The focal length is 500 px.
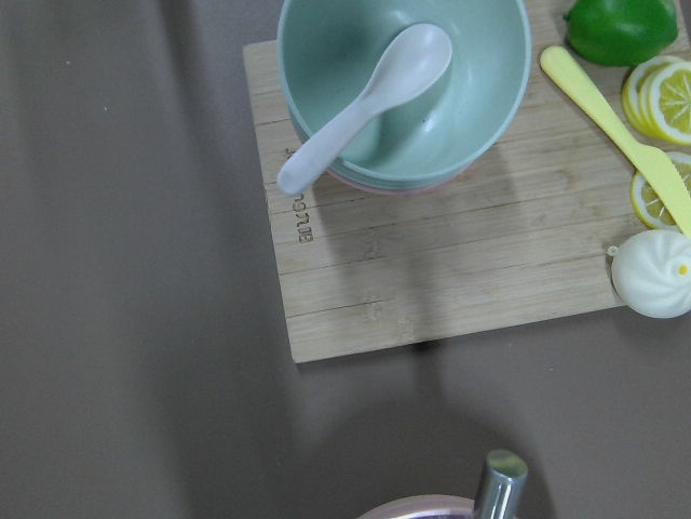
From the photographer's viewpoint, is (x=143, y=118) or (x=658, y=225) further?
(x=143, y=118)

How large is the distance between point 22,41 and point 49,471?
1.082 feet

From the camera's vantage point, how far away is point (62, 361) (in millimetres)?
369

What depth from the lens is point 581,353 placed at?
359 millimetres

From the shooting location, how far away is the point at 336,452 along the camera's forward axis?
358 mm

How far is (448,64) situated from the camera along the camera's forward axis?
303 millimetres

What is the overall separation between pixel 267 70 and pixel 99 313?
0.721 ft

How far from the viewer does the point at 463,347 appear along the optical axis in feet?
1.185

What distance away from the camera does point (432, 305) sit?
35.7cm

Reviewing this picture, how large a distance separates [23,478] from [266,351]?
201 mm

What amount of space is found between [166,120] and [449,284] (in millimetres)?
246

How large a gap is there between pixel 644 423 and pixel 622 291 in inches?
3.88

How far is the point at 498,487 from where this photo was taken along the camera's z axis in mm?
219

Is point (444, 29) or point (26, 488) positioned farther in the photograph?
point (26, 488)

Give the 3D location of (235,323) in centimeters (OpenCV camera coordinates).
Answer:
(-8.2, 4.9, 36.8)

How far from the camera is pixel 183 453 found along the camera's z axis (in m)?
0.361

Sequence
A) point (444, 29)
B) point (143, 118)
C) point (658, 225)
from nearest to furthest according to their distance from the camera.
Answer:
point (444, 29), point (658, 225), point (143, 118)

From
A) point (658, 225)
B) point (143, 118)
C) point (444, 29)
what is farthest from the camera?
point (143, 118)

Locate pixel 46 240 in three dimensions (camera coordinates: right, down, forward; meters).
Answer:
(-0.227, -0.013, 0.377)

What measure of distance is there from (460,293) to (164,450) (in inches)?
9.53

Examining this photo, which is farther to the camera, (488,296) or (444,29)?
(488,296)

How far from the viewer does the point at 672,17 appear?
327 mm

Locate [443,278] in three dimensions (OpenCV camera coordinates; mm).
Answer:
(69, 15, 359)
